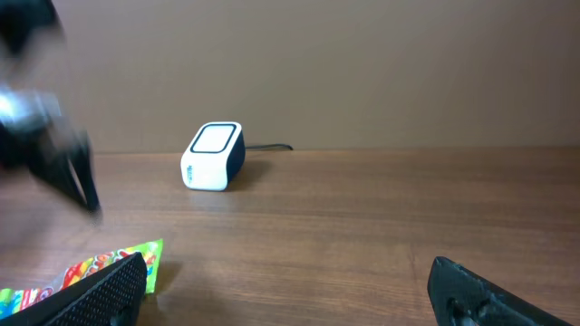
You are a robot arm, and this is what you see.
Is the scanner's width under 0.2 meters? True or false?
True

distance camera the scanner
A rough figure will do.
Approximately 0.51 meters

